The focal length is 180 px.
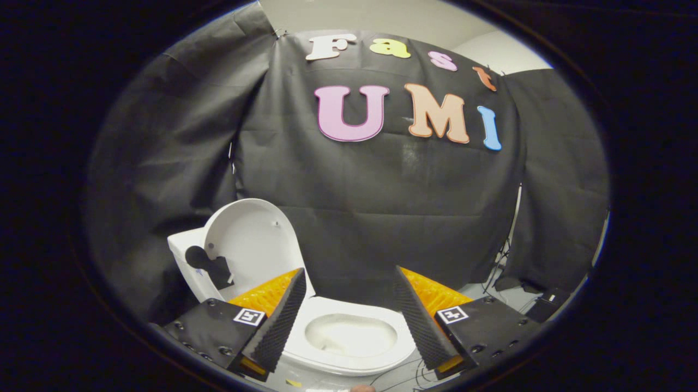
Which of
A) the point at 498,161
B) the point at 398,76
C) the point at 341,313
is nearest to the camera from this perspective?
the point at 341,313

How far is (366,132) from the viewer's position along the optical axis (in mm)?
670

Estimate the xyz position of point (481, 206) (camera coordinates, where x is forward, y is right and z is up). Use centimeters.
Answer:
(76.0, 65.8, -2.0)

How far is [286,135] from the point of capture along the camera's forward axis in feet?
2.167

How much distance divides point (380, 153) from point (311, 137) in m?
0.292

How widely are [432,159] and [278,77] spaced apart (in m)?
0.845

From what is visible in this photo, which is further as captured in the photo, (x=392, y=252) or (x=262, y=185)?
(x=392, y=252)

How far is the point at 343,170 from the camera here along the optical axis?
70.3cm

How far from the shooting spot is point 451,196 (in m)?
0.740

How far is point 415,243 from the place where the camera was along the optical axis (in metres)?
0.771

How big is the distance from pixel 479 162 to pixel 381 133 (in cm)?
52.7

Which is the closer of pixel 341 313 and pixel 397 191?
pixel 341 313

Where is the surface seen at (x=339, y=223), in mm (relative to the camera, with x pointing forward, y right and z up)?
(746, -62, -98)

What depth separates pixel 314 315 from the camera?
0.415 meters

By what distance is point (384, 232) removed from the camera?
0.757 meters

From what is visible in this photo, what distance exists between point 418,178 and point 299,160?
0.500m

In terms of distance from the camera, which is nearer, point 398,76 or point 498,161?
point 398,76

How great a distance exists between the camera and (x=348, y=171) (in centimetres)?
70.4

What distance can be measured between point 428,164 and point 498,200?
52.4 cm

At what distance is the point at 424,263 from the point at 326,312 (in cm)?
56.6

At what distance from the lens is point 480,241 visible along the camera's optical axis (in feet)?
2.640

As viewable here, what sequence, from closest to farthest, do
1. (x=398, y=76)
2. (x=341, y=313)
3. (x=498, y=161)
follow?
(x=341, y=313) → (x=398, y=76) → (x=498, y=161)

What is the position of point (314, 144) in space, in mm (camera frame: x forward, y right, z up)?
(673, -162, 274)
